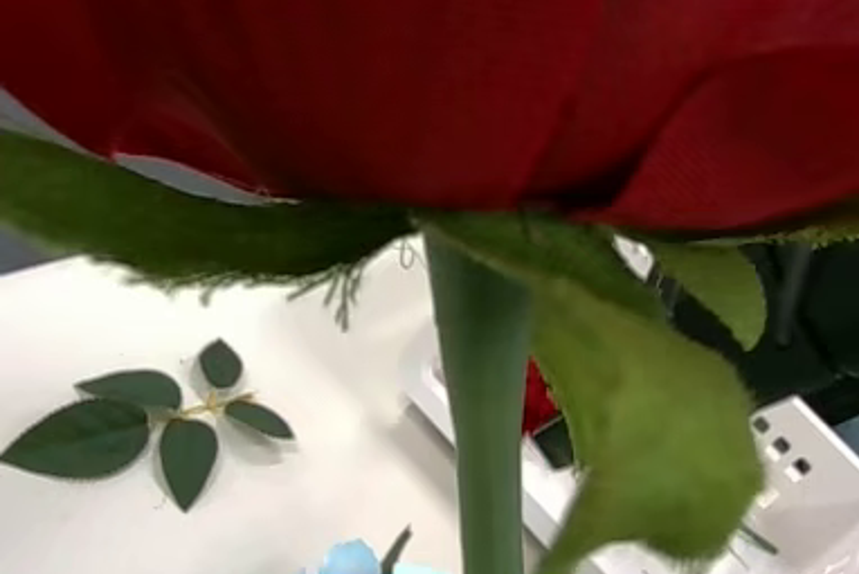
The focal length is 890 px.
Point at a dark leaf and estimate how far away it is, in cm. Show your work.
Location: (84, 437)
Opposite edges: (74, 404), (74, 478)
Span in the image = 478 − 404 = 74 px
True span ≈ 4.2 cm
Distance from the camera = focal length × true span / span in the image = 890 × 4.2 / 74 = 50.5 cm
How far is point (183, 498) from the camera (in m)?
0.49
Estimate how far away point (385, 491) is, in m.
0.58
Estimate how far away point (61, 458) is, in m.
0.46
